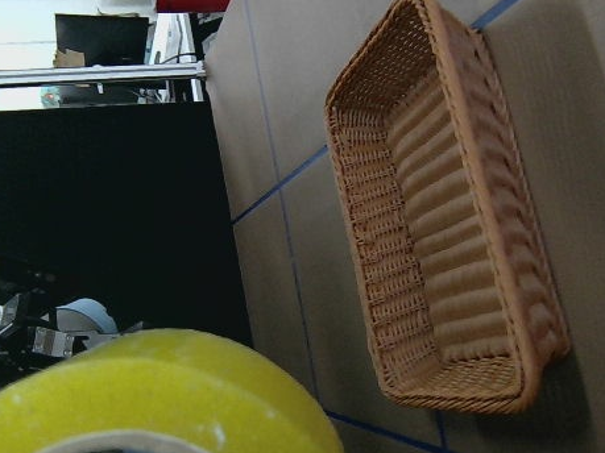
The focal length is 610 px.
How much distance lies between the basket at (467,328) and the tape at (191,397), point to point?
509 millimeters.

Measure longest side of the basket at (467,328).
341 millimeters.

So how far away from us is the basket at (467,328) in this picture?
579 millimeters.

